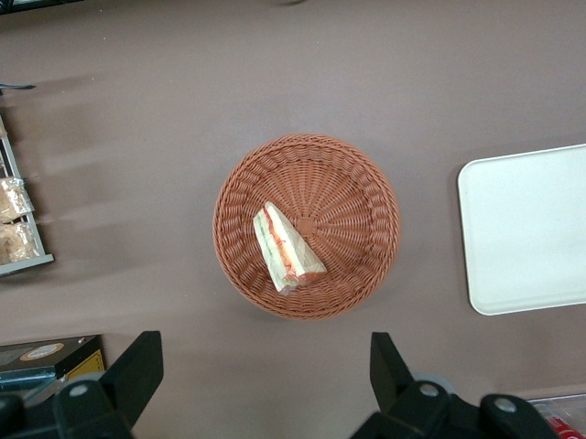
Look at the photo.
Determine whether the surface at column 532, row 161 is located at a distance greater than 0.8 metres from the camera. Answer yes or no.
Answer:
no
What's the distance from my viewpoint to the surface at column 233, row 366?
Answer:
~0.641 metres
Is the camera more than 0.3 metres away from the surface at column 562, row 317? Answer yes or no.
Answer:
yes
How far away from the viewer does the surface at column 522, row 270 sit?
Answer:
~0.600 metres
